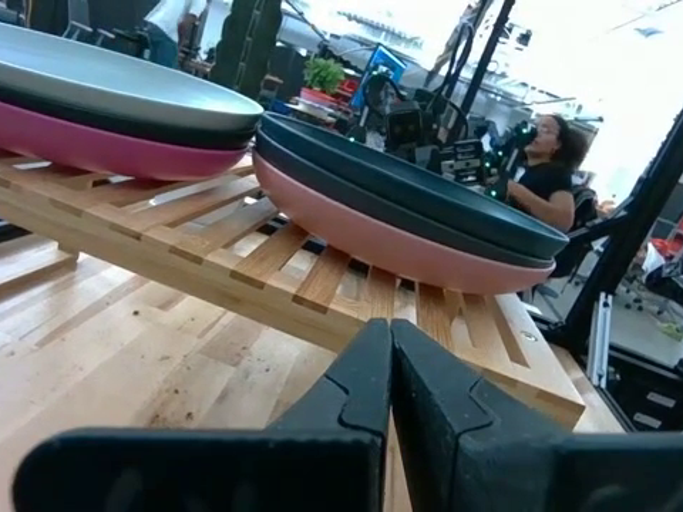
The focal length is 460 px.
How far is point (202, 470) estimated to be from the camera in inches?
1.35

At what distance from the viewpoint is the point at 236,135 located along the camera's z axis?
27.2 centimetres

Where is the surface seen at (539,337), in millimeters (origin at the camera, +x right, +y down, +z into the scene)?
(109, 45, 249)

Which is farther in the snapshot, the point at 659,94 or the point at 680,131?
the point at 659,94

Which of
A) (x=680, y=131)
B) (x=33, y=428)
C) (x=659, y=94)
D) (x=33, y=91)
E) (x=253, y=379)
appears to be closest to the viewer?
(x=33, y=91)

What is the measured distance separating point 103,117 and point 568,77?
217.83 inches

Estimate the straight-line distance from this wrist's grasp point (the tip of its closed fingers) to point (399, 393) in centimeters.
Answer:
2.3

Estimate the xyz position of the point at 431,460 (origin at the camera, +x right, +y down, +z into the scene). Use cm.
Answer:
(1.4, 3.1, 7.0)

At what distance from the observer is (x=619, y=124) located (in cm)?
458.4

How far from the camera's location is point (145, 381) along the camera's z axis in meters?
0.376

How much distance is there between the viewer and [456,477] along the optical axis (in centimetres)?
6.0

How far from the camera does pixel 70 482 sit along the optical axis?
35 mm

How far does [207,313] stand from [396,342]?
0.447 meters

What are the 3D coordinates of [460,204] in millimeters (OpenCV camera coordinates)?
(55, -24, 213)

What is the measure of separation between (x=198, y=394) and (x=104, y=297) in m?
0.161

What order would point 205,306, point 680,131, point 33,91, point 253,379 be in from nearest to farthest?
point 33,91 → point 253,379 → point 205,306 → point 680,131

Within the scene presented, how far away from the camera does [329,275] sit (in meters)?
0.229

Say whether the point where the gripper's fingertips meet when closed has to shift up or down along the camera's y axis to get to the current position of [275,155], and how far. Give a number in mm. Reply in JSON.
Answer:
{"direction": "up", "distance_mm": 72}

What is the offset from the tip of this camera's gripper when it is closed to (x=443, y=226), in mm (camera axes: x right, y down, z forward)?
(35, -34, 107)

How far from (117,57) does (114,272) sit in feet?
0.802

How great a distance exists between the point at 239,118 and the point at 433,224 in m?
0.130

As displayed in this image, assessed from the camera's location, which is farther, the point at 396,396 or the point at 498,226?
the point at 498,226

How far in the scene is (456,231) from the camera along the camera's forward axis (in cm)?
21.6

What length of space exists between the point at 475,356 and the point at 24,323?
377mm

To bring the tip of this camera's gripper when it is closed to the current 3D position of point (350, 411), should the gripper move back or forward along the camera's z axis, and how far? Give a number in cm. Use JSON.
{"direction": "back", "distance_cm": 4.6}

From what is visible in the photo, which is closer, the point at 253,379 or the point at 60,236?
the point at 60,236

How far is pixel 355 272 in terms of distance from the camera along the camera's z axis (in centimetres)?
25.6
